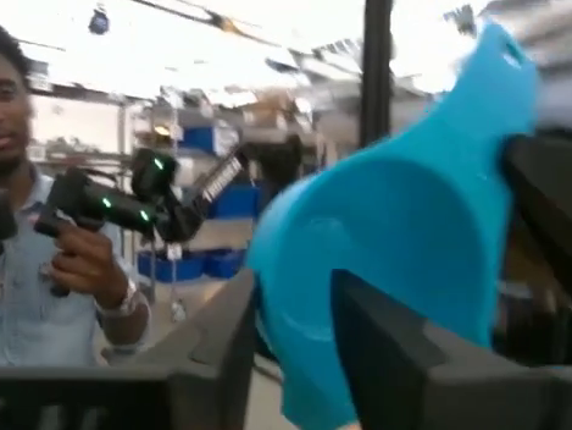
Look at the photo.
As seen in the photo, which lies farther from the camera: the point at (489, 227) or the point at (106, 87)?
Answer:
the point at (106, 87)
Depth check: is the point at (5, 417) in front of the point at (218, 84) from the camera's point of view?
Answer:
yep
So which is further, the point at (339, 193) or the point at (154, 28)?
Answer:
the point at (154, 28)
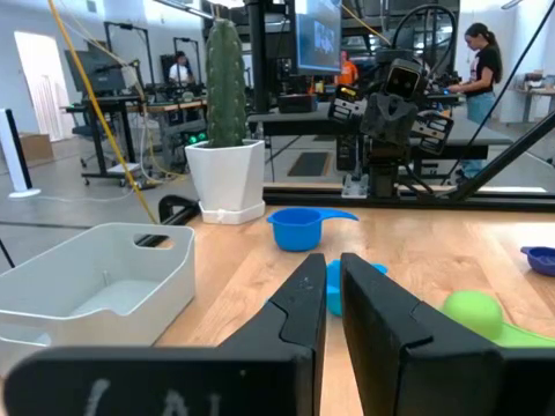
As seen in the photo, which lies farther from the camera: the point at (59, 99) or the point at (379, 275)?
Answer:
the point at (59, 99)
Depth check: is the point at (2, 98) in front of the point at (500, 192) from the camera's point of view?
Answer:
nope
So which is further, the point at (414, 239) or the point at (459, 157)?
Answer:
the point at (459, 157)
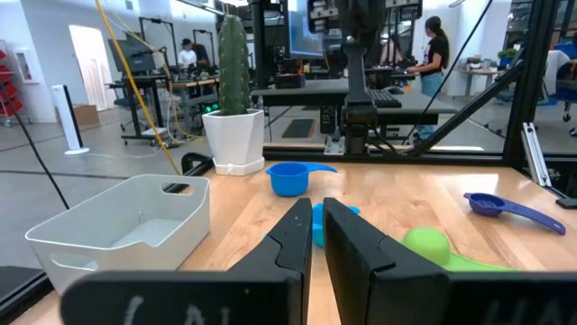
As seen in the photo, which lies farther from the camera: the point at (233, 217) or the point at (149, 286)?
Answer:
the point at (233, 217)
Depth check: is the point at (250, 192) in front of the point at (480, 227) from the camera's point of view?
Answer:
nope
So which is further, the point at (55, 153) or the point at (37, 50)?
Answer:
the point at (37, 50)
